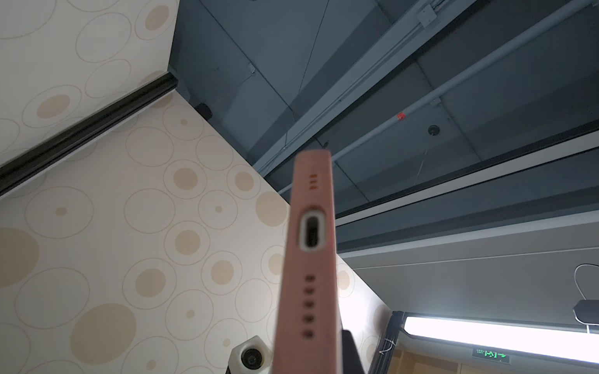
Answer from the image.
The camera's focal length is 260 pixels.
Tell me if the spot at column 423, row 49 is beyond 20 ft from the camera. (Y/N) N
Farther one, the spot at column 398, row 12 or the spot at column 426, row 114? spot at column 426, row 114
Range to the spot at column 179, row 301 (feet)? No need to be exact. 2
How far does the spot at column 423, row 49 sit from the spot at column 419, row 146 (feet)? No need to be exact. 3
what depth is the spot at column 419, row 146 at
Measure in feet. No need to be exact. 9
